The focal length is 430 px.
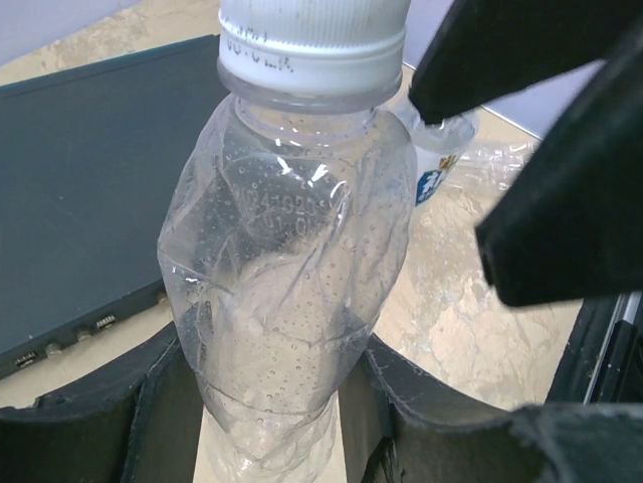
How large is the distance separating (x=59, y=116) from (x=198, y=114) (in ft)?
0.456

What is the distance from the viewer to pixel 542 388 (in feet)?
1.344

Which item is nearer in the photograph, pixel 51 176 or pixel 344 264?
pixel 344 264

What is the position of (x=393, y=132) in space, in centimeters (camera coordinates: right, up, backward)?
(1.4, 2.2, -8.8)

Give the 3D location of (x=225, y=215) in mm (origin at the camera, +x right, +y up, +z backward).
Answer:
(-18, 5, -80)

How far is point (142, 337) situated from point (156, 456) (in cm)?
30.7

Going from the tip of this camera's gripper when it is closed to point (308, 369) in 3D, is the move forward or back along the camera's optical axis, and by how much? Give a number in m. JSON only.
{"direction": "back", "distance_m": 0.059}

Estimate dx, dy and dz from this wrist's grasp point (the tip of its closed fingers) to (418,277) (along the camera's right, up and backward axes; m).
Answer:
(0.115, -0.011, -0.303)

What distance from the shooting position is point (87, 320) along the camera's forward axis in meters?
0.329

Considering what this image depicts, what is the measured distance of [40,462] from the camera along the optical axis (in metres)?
0.047

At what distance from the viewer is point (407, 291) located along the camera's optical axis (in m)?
0.439

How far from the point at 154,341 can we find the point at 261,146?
59mm

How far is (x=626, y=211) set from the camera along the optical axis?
4.9 cm

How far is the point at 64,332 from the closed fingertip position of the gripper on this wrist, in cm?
25.8

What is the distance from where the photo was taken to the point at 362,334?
0.095m

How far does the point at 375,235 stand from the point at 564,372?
42.1 cm

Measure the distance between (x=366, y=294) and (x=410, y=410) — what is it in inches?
1.06

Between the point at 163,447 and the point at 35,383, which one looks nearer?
the point at 163,447

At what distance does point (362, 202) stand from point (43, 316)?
12.87 inches

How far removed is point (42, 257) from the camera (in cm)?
34.1

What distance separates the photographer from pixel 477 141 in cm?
53.8

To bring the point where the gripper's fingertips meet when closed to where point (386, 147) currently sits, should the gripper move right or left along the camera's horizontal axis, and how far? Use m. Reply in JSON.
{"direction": "right", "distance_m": 0.029}

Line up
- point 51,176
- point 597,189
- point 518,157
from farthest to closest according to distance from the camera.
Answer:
point 518,157 → point 51,176 → point 597,189

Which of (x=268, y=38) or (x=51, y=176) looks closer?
(x=268, y=38)

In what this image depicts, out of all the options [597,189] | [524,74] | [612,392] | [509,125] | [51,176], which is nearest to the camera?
[597,189]

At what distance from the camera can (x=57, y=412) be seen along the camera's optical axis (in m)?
0.060

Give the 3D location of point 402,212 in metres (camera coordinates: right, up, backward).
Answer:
(0.017, 0.006, -0.092)
